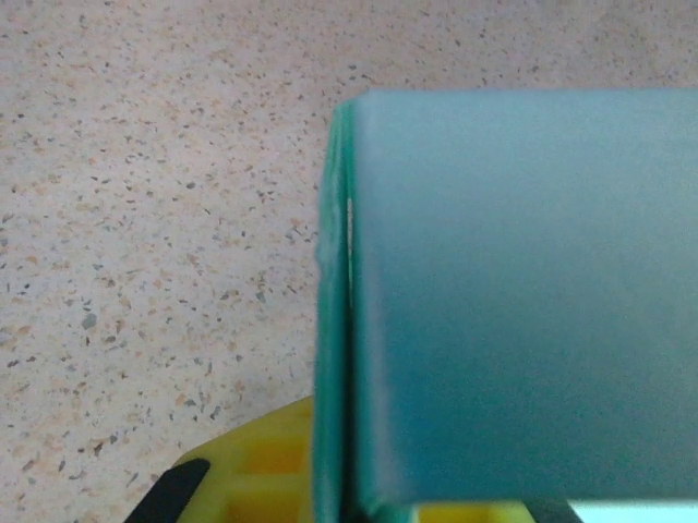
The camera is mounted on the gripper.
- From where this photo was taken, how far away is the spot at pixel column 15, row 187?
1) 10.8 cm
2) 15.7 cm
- 2)
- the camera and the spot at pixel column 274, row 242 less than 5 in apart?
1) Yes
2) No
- 2)
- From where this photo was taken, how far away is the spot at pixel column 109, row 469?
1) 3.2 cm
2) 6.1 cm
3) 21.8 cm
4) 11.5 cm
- 4)
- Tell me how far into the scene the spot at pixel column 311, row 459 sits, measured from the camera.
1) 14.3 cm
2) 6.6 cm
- 2)
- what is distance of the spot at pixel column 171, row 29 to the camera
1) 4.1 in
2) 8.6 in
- 2)
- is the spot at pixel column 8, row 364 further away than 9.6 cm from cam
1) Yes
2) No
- 1)
